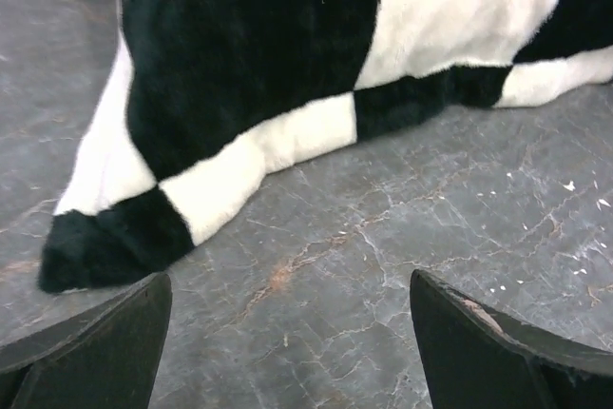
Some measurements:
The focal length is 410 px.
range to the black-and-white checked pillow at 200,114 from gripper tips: 4.2 in.
